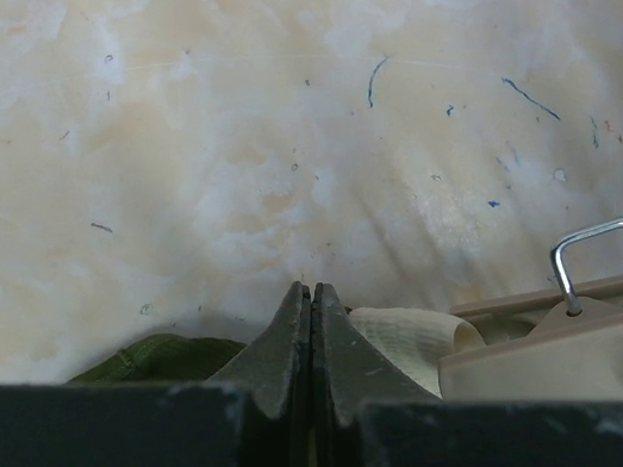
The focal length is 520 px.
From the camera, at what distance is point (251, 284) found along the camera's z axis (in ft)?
0.57

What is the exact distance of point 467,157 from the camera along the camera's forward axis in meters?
0.18

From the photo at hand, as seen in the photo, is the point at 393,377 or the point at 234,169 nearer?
the point at 393,377

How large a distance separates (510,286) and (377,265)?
4.7cm

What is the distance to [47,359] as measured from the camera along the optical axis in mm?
170

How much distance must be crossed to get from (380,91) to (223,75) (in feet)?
0.17

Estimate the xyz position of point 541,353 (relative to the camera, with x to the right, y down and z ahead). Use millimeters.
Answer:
(50, 26, 111)

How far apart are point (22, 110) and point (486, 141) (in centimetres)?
15.6

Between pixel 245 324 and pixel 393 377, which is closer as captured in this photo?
pixel 393 377

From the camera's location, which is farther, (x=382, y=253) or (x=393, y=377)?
(x=382, y=253)

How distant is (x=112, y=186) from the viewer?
170 mm

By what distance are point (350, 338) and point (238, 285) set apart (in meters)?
0.08

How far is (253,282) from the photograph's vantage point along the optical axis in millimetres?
173

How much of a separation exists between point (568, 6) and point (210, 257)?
5.98 inches

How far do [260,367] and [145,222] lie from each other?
10.0cm

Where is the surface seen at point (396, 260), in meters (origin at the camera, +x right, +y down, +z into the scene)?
(0.029, 0.009, 0.176)

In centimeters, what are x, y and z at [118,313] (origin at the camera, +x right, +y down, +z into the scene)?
(-6.4, 2.7, 17.1)

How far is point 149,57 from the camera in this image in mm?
170

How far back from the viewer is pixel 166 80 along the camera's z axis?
0.17m

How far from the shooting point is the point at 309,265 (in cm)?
17.4

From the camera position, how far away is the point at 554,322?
0.12 meters
